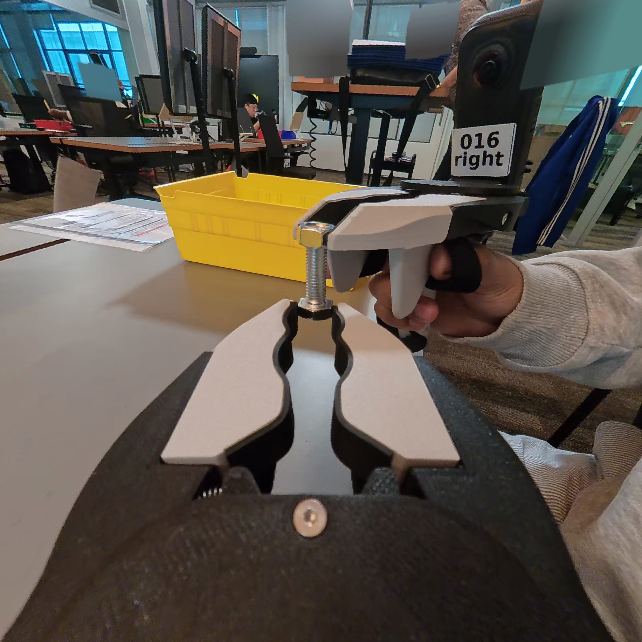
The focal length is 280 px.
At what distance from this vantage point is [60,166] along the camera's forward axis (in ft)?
6.591

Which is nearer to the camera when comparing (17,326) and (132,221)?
(17,326)

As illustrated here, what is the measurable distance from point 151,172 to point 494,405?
592.5 centimetres

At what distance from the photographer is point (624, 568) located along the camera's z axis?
0.142 meters

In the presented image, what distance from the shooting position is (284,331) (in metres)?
0.105

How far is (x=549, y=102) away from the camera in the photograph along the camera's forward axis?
4.275 m

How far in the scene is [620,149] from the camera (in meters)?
2.863

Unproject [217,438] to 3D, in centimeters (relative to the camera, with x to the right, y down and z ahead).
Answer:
(-2.5, 2.8, 6.7)

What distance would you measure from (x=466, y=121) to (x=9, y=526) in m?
0.352

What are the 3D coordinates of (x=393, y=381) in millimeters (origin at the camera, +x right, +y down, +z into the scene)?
(21, 18, 84)

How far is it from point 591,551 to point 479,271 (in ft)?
0.577

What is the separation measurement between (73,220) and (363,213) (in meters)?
0.689

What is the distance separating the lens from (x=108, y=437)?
0.617ft

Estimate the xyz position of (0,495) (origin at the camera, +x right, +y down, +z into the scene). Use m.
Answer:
(-0.182, 0.099, 0.154)

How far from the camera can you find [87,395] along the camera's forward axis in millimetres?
215

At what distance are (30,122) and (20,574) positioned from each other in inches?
242.98

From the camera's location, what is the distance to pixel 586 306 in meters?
0.208

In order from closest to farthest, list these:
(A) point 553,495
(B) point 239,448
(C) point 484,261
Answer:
(B) point 239,448
(C) point 484,261
(A) point 553,495

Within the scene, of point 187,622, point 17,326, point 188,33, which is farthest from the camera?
point 188,33

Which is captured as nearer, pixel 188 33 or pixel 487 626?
pixel 487 626

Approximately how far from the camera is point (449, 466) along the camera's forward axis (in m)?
0.063

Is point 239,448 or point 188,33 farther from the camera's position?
point 188,33

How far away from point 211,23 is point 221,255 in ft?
3.886
